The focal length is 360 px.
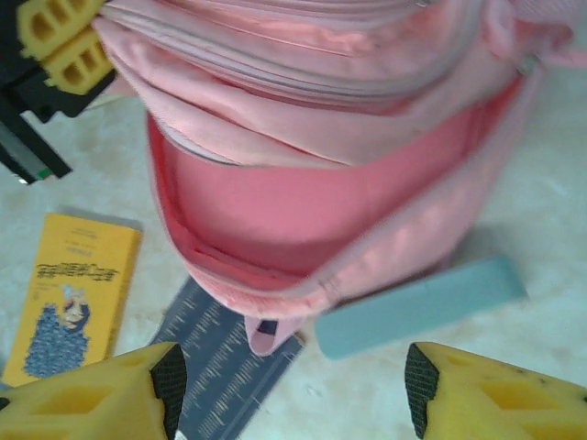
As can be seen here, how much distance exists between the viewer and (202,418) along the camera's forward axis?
338 millimetres

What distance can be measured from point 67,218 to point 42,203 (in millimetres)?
85

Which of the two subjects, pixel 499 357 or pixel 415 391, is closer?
pixel 415 391

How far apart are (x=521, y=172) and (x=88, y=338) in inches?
18.09

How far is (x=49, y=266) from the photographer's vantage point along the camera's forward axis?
43.7 centimetres

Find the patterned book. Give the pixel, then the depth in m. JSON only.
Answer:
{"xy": [220, 370], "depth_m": 0.340}

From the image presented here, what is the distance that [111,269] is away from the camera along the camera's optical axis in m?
0.407

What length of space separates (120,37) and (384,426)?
12.66 inches

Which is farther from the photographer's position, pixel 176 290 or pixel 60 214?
pixel 60 214

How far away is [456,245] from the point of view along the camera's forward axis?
29.4 centimetres

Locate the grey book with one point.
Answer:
[423, 302]

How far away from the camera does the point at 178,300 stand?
14.32 inches

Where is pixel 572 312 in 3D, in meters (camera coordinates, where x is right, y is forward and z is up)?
(0.202, 0.258, -0.064)

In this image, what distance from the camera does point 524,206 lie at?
0.282 m

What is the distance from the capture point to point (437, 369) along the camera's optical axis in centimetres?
7.4

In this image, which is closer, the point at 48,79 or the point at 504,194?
the point at 48,79

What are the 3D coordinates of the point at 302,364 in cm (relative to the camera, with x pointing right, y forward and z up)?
(0.8, 32.1, -12.6)

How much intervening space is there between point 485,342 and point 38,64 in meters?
0.328

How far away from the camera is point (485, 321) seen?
0.909 feet
